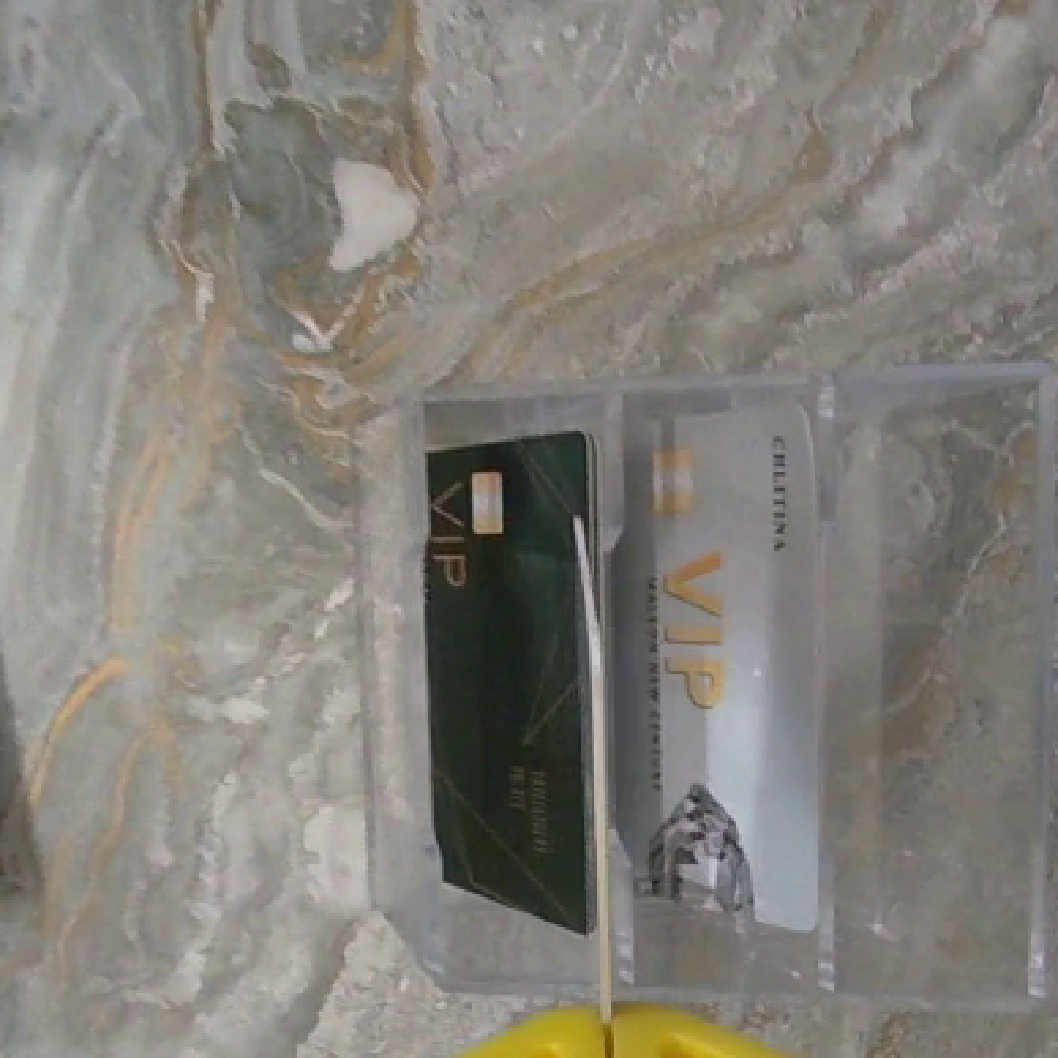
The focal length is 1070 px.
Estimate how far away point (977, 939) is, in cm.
23.5
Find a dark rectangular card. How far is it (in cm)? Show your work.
Position in the image: (516, 696)
Edge pixels: (508, 443), (508, 906)
Span in the image = 906 − 443 = 463 px
True span ≈ 8.5 cm
Depth = focal length × true span ÷ span in the image = 1070 × 8.5 ÷ 463 = 19.6 cm
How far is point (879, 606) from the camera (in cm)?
22.7
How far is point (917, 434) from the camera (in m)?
0.224
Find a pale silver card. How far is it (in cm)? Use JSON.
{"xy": [726, 683], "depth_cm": 17.7}
